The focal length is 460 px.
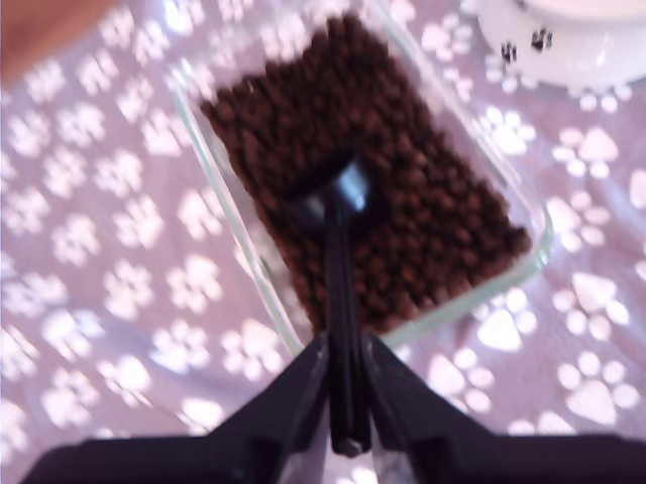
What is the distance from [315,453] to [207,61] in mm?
217

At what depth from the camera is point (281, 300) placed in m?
0.195

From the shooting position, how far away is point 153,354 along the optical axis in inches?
10.07

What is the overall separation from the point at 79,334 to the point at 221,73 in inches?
6.62

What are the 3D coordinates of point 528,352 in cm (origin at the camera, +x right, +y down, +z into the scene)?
(9.6, 5.1, 22.3)

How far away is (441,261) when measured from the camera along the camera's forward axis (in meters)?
0.194

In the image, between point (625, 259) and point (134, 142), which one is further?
point (134, 142)

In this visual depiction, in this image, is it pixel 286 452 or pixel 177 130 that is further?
pixel 177 130

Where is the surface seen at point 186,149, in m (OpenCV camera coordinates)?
(-0.093, -0.064, 0.298)

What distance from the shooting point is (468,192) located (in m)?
0.203

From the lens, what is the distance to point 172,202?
288 millimetres

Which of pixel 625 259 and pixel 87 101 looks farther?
pixel 87 101

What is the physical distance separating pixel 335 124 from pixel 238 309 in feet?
0.377

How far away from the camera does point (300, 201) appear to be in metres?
0.208

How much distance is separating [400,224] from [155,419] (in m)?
0.167

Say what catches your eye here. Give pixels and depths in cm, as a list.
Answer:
- cat food [404, 193]: 21.5 cm

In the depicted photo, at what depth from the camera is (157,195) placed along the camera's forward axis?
29.1 cm

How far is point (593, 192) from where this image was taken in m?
0.240
